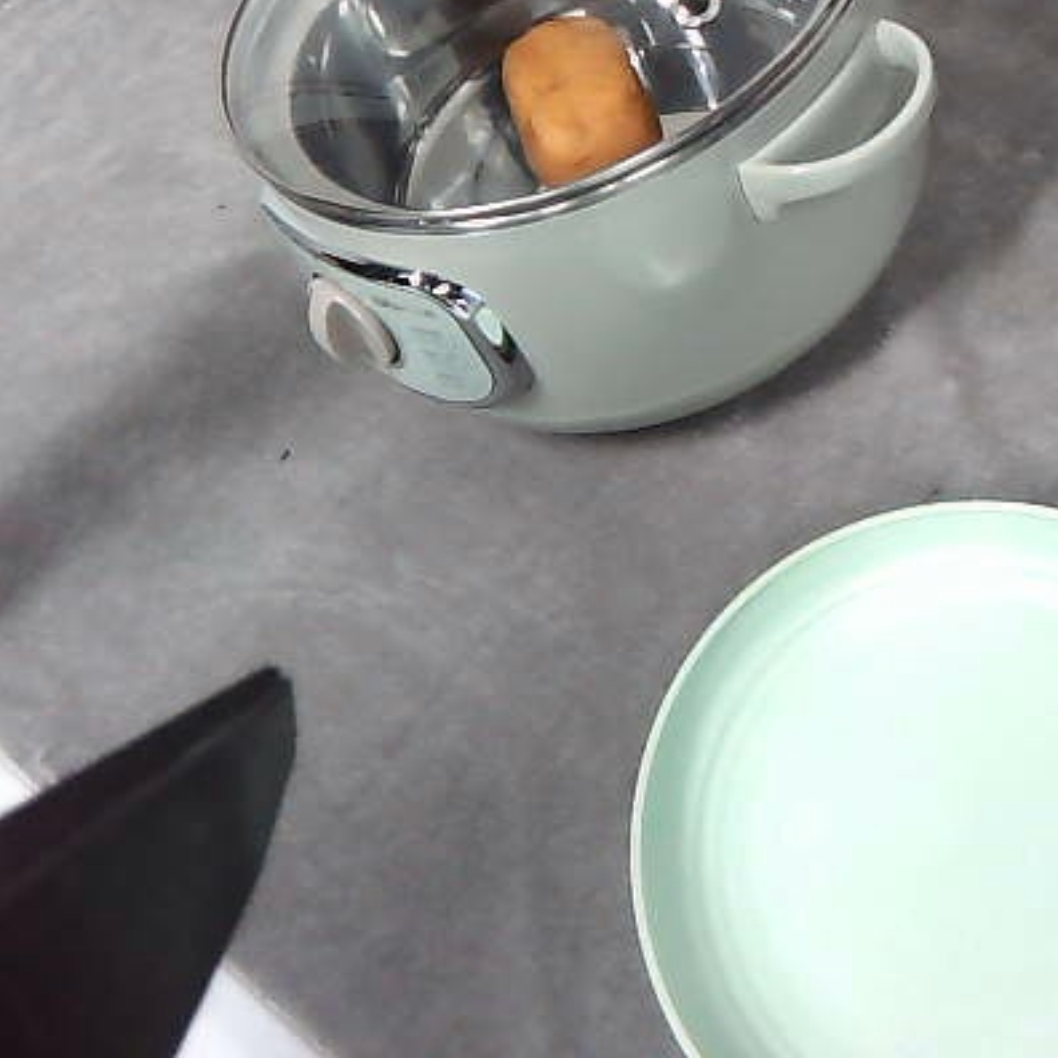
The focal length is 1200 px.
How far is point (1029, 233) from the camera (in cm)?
47.6
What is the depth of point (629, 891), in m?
0.377
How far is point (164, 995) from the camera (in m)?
0.098
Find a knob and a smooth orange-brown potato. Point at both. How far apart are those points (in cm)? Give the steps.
Knob: at (345, 329), depth ≈ 42.0 cm
Smooth orange-brown potato: at (583, 110), depth ≈ 44.4 cm
Gap in the image plane ≈ 11.5 cm
Depth gap = 44.4 − 42.0 = 2.4 cm
Distance = √(gap in the image plane² + depth gap²) = √(11.5² + 2.4²) = 11.7 cm
